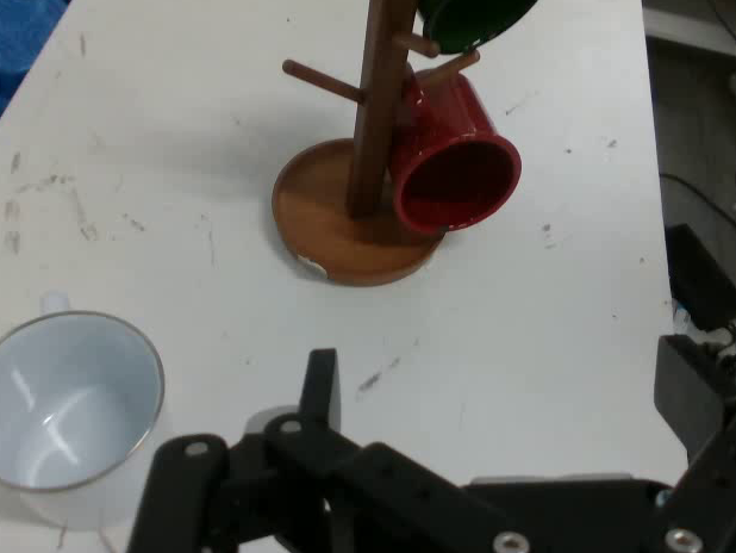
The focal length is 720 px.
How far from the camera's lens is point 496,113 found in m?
0.691

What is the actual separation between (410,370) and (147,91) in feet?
1.158

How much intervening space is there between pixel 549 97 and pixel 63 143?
1.478ft

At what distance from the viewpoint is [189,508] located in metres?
0.115

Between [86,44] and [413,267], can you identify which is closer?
[413,267]

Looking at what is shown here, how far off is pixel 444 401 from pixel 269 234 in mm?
195

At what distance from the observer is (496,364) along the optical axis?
1.790ft

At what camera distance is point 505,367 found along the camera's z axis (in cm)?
54.5

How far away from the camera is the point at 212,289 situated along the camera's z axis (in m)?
0.554

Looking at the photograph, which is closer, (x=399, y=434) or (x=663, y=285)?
(x=399, y=434)

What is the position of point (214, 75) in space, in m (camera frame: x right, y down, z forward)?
(-0.143, -0.188, 0.679)

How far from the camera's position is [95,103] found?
643mm

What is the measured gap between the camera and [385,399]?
52.5 cm

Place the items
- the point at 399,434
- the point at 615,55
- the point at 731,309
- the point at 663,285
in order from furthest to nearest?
1. the point at 731,309
2. the point at 615,55
3. the point at 663,285
4. the point at 399,434

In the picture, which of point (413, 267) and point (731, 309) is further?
point (731, 309)

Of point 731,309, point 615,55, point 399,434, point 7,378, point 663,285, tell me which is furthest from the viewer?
point 731,309

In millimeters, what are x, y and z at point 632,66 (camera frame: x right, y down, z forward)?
(275, -218, 752)

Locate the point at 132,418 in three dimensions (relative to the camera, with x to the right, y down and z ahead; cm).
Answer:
(-15.1, 9.2, 46.7)

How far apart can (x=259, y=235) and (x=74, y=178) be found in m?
0.159

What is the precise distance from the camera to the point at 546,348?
0.557m

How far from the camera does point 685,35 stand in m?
1.366

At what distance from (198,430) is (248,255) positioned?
148 millimetres

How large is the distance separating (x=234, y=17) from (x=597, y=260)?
1.395 ft
